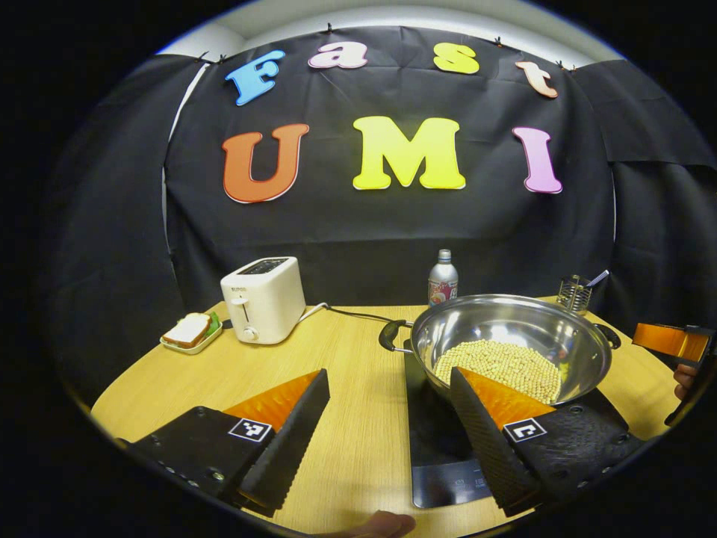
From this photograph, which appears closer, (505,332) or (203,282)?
(505,332)

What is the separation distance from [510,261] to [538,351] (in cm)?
51.9

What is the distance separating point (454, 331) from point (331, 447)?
0.802 ft

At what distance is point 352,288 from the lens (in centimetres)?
74.5

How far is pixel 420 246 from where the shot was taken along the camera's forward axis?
2.311 feet

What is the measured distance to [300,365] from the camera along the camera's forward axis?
0.383 meters

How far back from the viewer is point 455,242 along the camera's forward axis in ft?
2.275

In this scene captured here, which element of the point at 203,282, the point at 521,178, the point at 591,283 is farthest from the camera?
the point at 203,282

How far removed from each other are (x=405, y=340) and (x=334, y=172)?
56.1 cm

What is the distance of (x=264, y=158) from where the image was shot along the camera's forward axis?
652 millimetres

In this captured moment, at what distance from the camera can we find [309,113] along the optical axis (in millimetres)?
618

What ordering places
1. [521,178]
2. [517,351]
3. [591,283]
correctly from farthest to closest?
[521,178]
[591,283]
[517,351]

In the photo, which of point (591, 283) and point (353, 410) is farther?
point (591, 283)

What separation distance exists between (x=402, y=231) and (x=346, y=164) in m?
0.290

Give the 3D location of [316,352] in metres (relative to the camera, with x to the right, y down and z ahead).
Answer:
(-0.084, 0.177, 0.424)

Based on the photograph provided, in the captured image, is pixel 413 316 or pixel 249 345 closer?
pixel 249 345

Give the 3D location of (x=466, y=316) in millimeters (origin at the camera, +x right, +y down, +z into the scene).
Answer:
(158, 80, 320)

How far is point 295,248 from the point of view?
71.9cm

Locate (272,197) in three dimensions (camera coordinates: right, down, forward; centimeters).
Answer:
(-27.2, -24.8, 68.1)

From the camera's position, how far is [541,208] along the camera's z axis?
608 millimetres

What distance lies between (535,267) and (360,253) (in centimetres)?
59.7

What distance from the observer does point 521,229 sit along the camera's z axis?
64.6 centimetres

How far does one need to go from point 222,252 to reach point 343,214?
43.1cm
